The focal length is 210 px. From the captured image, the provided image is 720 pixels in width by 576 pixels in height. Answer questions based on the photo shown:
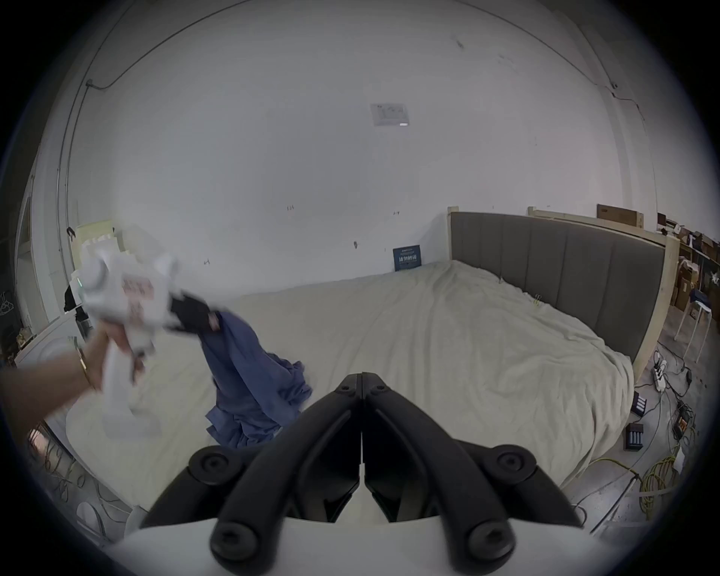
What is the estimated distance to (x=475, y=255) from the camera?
3.115 ft

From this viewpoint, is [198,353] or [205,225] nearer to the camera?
[198,353]

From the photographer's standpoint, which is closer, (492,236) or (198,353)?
(198,353)

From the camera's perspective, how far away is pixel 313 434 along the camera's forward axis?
0.061 m

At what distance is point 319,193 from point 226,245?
662mm

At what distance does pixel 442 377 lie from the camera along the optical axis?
0.424 metres

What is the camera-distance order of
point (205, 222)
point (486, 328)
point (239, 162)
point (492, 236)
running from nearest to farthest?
1. point (486, 328)
2. point (492, 236)
3. point (239, 162)
4. point (205, 222)

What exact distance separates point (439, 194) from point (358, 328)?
1.025 m

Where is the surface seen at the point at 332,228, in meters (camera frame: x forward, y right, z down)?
(1.206, -0.159, -0.350)

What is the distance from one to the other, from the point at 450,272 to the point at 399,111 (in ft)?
3.362

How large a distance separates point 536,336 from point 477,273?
49.2 cm

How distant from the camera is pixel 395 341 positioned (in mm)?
576

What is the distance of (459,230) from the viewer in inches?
42.23

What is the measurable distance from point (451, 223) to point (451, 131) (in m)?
0.645

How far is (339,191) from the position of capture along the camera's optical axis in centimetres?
114.3

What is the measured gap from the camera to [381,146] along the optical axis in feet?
3.530

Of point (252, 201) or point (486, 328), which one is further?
point (252, 201)

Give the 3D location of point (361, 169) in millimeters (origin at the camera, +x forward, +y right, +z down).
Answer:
(1113, 7, -688)

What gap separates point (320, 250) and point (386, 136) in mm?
806

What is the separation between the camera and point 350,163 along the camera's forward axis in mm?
1095

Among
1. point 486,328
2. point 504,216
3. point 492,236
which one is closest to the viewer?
point 486,328

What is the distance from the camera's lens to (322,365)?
0.526m

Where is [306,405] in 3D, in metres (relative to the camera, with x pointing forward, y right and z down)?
(0.405, -0.115, 0.253)
